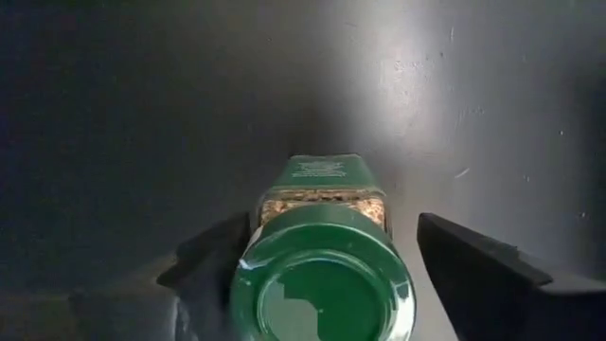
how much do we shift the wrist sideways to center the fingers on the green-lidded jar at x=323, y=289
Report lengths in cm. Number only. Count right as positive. -0.6
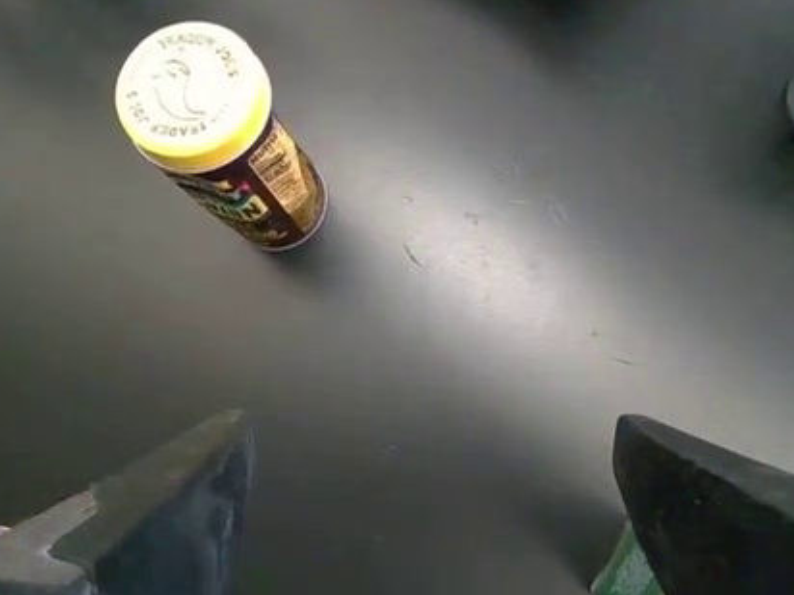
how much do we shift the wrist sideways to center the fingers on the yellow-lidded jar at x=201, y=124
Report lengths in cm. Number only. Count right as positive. -6.8
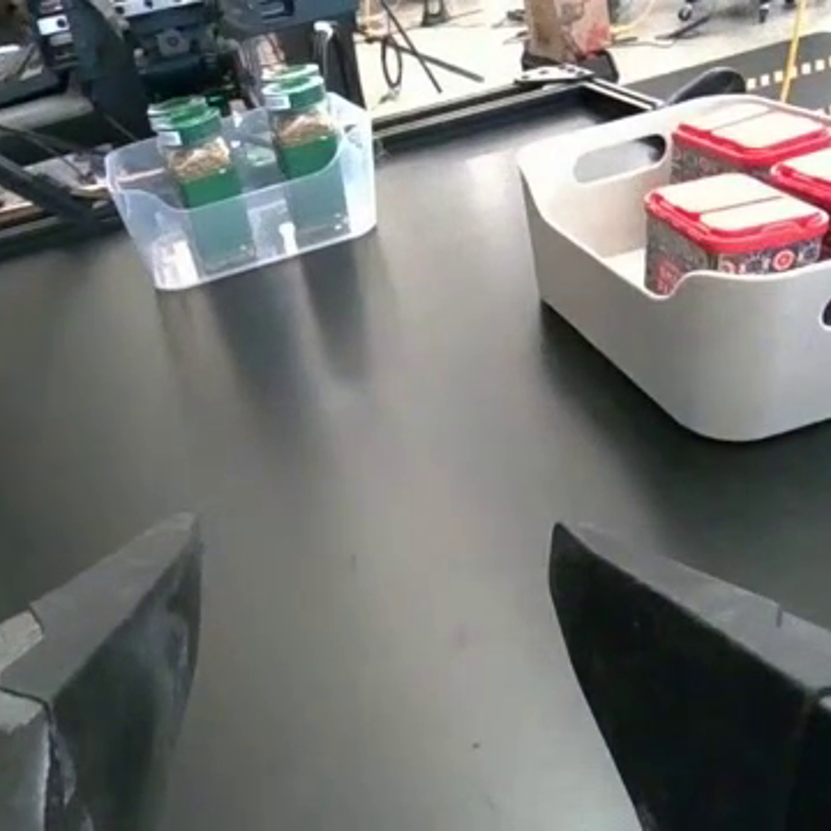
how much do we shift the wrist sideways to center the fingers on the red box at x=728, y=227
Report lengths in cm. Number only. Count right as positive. +15.0
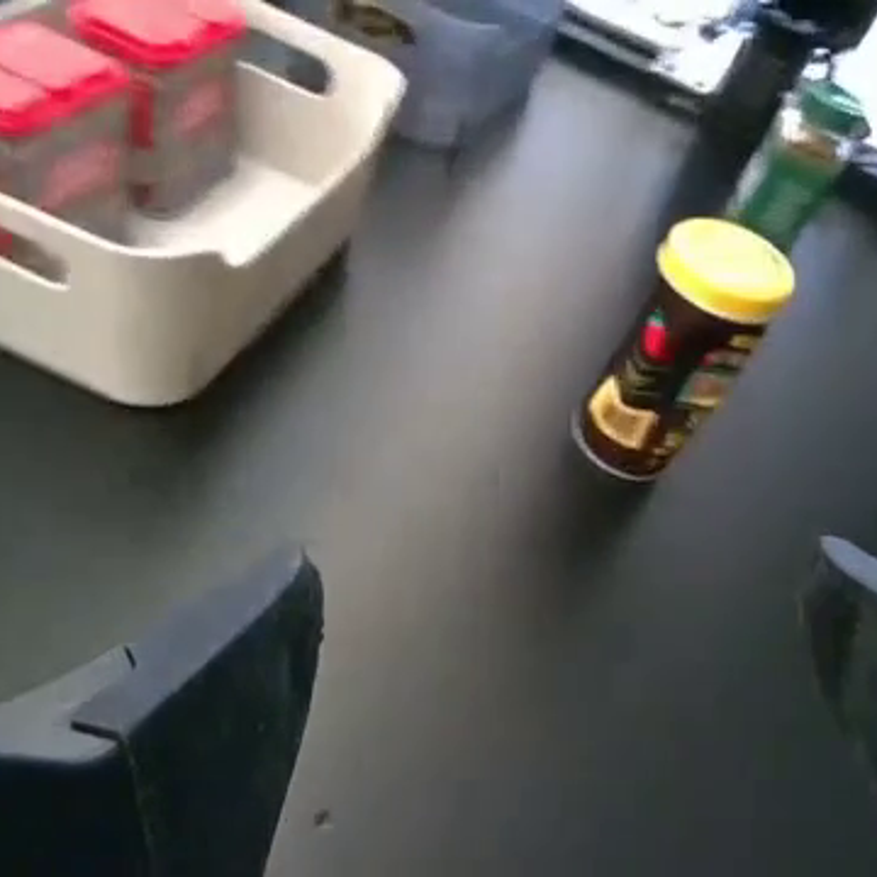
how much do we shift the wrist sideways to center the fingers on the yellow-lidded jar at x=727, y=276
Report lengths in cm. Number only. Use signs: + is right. +7.6
